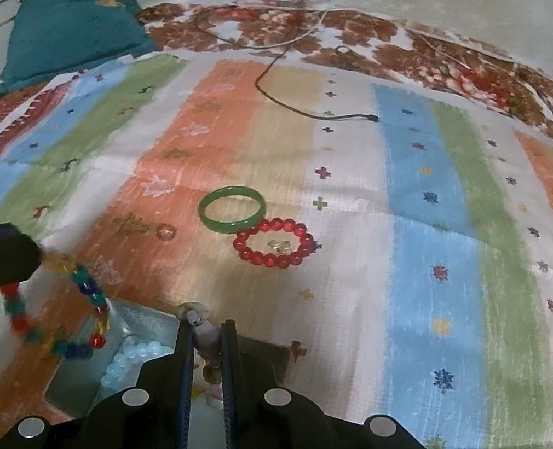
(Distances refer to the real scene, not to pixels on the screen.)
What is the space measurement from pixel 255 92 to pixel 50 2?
79.9 cm

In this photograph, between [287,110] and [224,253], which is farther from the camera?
[287,110]

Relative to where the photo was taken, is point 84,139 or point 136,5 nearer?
point 84,139

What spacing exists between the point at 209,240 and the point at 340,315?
147 mm

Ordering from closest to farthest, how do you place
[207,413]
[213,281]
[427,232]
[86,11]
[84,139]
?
[207,413] → [213,281] → [427,232] → [84,139] → [86,11]

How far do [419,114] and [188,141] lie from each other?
411 millimetres

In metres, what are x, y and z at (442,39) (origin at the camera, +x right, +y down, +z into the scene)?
(0.492, -0.521, 0.762)

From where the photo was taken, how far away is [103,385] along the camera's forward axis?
0.211 meters

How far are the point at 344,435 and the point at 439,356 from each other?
24.4 centimetres

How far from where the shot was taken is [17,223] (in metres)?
0.323

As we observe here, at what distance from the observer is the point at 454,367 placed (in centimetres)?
25.4

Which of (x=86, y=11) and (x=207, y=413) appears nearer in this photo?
(x=207, y=413)

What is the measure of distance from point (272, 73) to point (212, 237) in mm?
414

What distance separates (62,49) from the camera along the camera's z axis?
0.624m

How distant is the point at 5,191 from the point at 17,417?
13.03 inches

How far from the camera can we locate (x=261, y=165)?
41.2 cm

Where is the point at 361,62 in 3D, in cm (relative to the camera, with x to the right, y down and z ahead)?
(20.6, -36.8, 69.2)

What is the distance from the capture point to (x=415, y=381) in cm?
24.3

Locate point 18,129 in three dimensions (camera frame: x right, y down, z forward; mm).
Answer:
(-464, -192, 472)

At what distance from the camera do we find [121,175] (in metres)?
0.384

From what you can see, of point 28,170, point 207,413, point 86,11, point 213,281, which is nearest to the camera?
point 207,413

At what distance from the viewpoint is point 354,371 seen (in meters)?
0.248

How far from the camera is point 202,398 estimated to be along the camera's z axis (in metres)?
0.218
